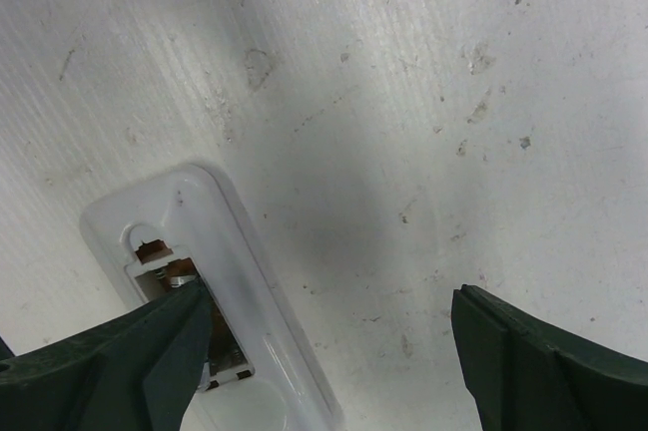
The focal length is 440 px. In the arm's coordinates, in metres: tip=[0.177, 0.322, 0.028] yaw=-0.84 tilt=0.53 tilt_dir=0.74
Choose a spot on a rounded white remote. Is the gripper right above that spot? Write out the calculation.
Rounded white remote: pixel (274, 414)
Going straight down, the gripper lands at: (331, 267)
Gap right in the picture ≈ -0.021 m
Gap up in the picture ≈ -0.052 m
Picture right, in the arm's axes = (cos(yaw), sin(yaw)) = (cos(-0.84), sin(-0.84)) = (0.667, -0.745)
Picture up, in the arm's axes = (-sin(yaw), cos(yaw)) = (0.745, 0.667)
Move = gap right · picture right + gap up · picture up = -0.021 · (0.667, -0.745) + (-0.052) · (0.745, 0.667) = (-0.053, -0.019) m
New position = tip + move = (0.177, 0.322) + (-0.053, -0.019) = (0.124, 0.303) m
Distance to move = √((-0.053)² + (-0.019)²) = 0.056 m
Lined up (within 0.02 m)? 0.056 ≥ 0.02, so no
